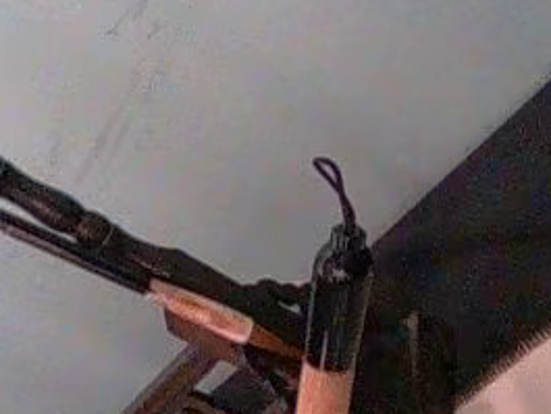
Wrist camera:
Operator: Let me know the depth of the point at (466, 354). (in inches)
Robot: About 13in.
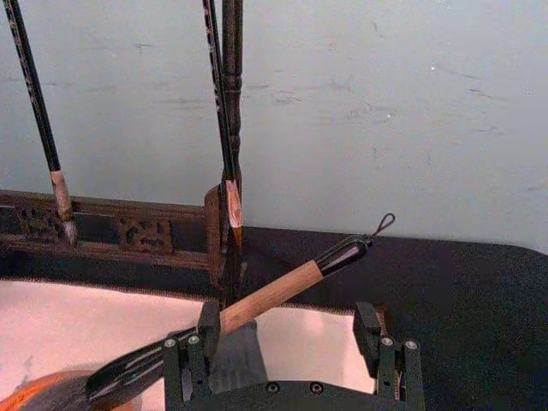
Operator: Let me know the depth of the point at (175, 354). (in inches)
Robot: About 5in.
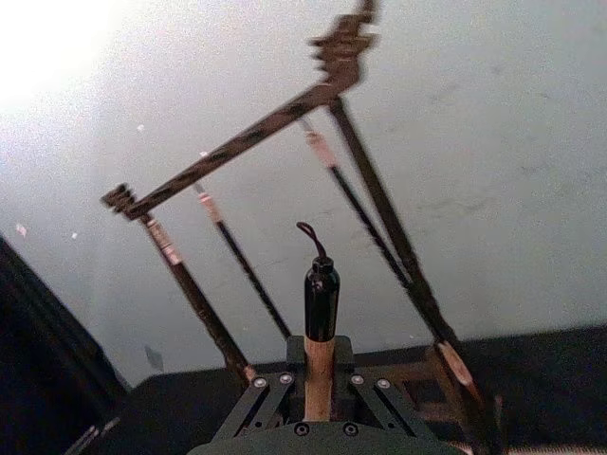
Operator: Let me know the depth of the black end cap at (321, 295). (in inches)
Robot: About 5in.
